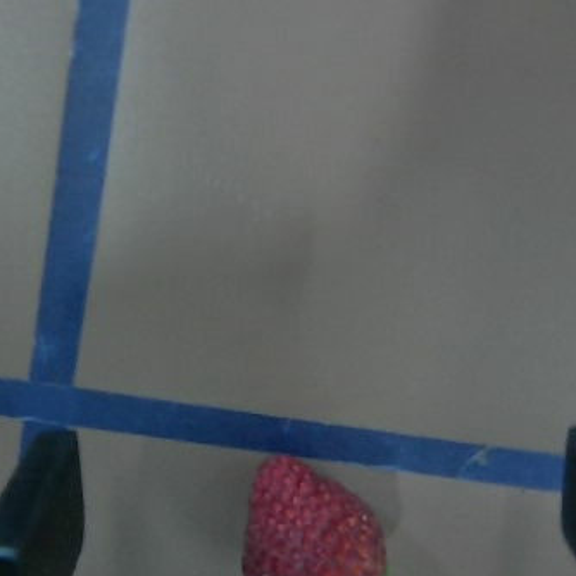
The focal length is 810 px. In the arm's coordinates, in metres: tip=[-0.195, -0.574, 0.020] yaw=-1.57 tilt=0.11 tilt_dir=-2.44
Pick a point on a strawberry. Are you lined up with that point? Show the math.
Strawberry: pixel (314, 545)
Spot straight below the gripper: (306, 400)
Error right in the image ≈ 0.000 m
Error up in the image ≈ -0.022 m
Image right, in the arm's axes = (cos(yaw), sin(yaw)) = (cos(-1.57), sin(-1.57)) = (0.001, -1.000)
Image up, in the arm's axes = (-sin(yaw), cos(yaw)) = (1.000, 0.001)
Move = error right × image right + error up × image up = 0.000 × (0.001, -1.000) + (-0.022) × (1.000, 0.001) = (-0.022, 0.000) m
Target = tip + move = (-0.195, -0.574) + (-0.022, 0.000) = (-0.217, -0.574) m
Length of the move = √((-0.022)² + 0.000²) = 0.022 m
Lined up (within 0.02 m)? 0.022 ≥ 0.02, so no
